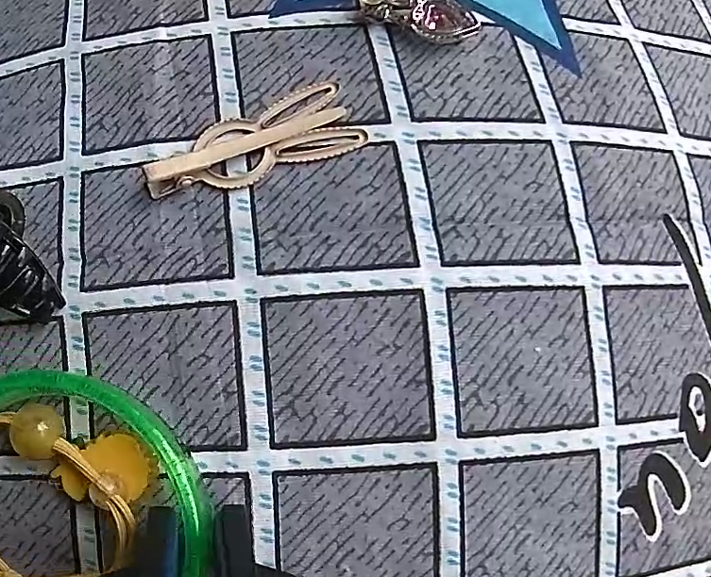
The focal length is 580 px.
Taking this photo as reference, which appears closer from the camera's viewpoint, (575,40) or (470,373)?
(470,373)

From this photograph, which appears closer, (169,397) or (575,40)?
(169,397)

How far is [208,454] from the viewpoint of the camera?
0.122 meters

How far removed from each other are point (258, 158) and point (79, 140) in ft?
0.158

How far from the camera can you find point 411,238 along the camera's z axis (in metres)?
0.137

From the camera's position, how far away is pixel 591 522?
0.127 metres

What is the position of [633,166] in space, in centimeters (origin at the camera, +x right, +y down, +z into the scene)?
(8.0, -3.6, 14.8)

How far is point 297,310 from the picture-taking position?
0.426 ft

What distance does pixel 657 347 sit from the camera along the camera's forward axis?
13.7 cm

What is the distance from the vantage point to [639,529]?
127 mm

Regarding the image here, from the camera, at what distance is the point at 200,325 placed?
0.128 metres

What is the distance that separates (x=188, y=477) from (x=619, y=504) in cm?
10.5

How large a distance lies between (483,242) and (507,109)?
3.9cm

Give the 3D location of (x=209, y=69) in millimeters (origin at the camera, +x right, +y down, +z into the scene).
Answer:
(-35, -59, 144)

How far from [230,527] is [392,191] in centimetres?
8.5

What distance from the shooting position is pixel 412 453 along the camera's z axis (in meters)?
0.126

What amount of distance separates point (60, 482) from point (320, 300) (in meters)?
0.074

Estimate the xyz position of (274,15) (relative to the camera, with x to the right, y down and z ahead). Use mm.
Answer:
(-18, -77, 150)

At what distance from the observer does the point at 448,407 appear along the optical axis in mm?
129

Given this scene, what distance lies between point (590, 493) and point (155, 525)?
0.333ft
